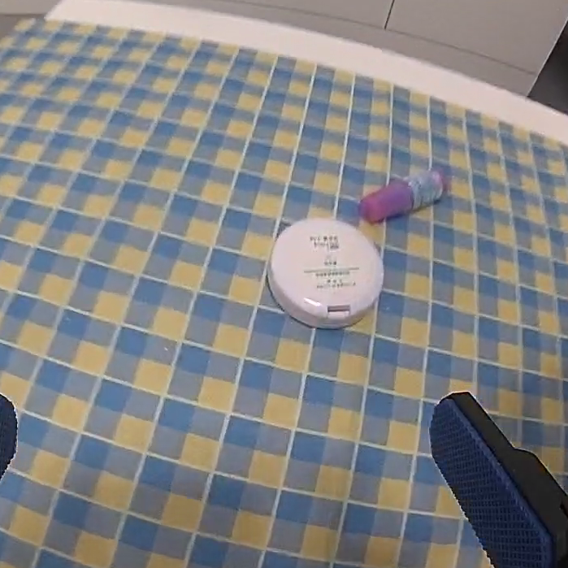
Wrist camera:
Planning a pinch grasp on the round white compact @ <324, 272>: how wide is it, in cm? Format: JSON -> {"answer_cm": 5.8}
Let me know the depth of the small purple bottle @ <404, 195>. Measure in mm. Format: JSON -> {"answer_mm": 265}
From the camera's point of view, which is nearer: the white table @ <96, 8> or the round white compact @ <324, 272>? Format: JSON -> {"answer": "round white compact"}
